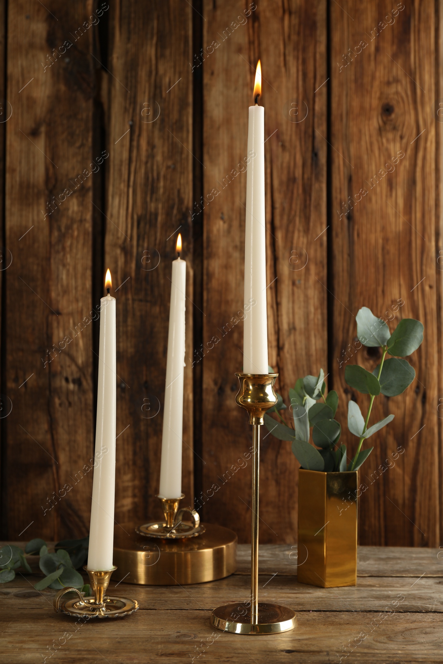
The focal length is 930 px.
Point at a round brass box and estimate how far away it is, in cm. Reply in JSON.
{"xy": [174, 556], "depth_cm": 97.7}
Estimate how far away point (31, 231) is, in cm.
119.3
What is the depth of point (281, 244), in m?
1.18
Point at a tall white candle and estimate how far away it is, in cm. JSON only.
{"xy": [256, 246], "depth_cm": 81.0}
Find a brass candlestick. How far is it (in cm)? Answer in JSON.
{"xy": [254, 610], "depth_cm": 85.0}
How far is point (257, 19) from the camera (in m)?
1.18
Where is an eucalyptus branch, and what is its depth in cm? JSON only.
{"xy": [369, 412], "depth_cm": 99.8}
